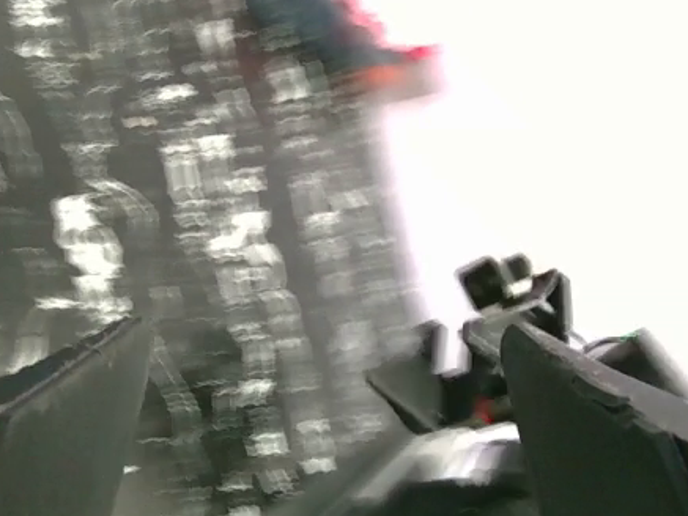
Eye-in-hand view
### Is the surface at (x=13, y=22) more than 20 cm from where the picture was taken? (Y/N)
Y

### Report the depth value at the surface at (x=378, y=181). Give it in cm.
75.0 cm

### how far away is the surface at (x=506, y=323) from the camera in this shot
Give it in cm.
40.3 cm

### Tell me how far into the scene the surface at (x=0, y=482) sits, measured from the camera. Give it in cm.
8.4 cm

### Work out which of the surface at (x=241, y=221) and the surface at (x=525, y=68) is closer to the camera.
the surface at (x=241, y=221)

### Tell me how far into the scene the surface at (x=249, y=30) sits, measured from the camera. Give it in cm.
53.7 cm

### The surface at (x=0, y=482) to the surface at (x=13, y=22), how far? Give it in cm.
28.4 cm

